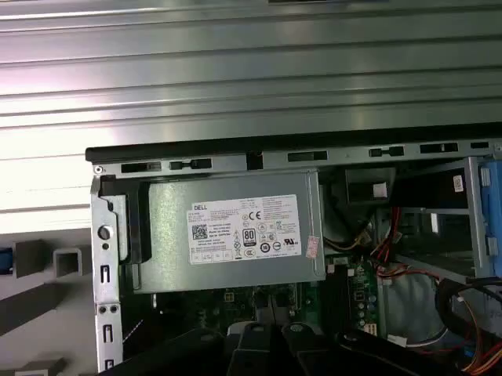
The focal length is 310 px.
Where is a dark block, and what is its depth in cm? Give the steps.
Pixel: (427, 192)
Edges: (429, 175), (429, 207)
Apparent size = 207 - 175 = 32 px
Physical size ≈ 2.9 cm
Distance = focal length · physical size / apparent size = 310 · 2.9 / 32 = 28.1 cm
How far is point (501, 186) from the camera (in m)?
0.207
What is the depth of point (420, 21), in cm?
39.0
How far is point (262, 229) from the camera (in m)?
0.215
